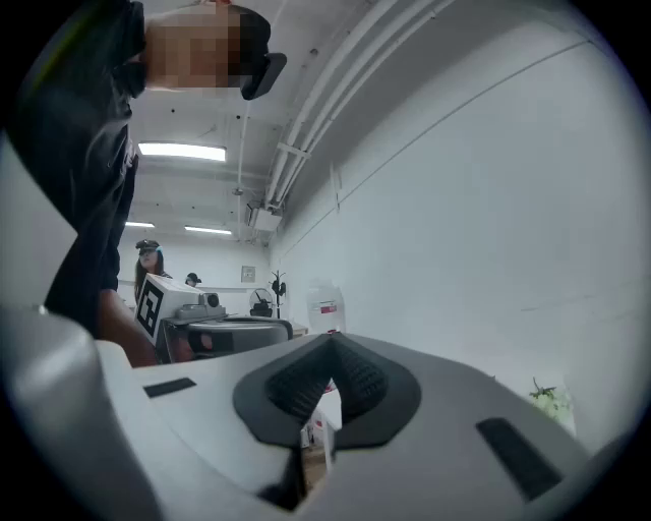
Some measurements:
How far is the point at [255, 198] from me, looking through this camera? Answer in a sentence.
The distance between the camera and the point at [255, 198] comes out to 3.21 m.
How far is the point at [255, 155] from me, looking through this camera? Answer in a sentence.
The distance between the camera and the point at [255, 155] comes out to 2.35 m.
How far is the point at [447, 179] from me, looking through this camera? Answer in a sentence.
The distance between the camera and the point at [447, 179] comes out to 0.64 m.
